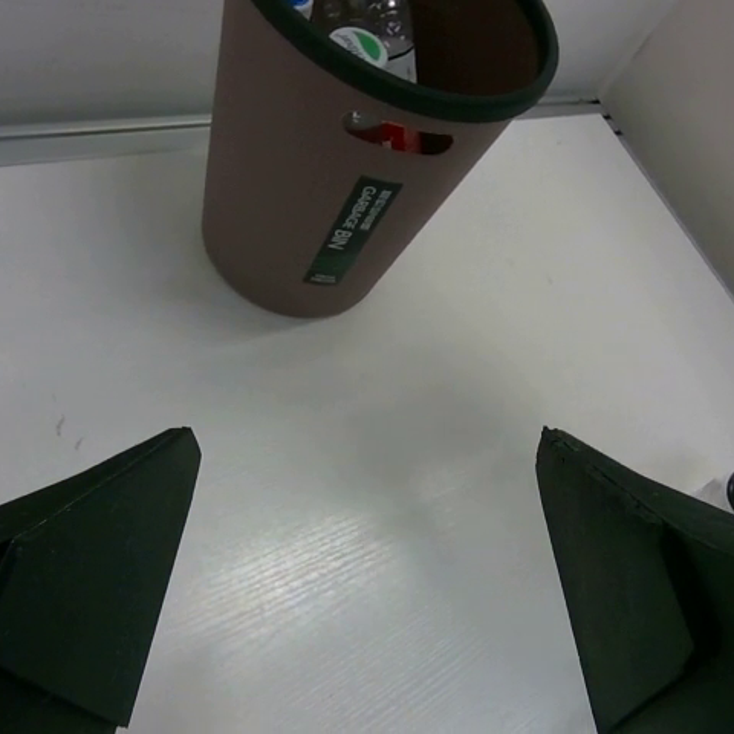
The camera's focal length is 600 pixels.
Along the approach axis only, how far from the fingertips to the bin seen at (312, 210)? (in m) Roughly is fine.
0.23 meters along the approach axis.

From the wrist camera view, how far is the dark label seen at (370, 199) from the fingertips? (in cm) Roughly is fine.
24 centimeters away.

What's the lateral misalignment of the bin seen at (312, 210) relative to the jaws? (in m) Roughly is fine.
My estimate is 0.04 meters left.

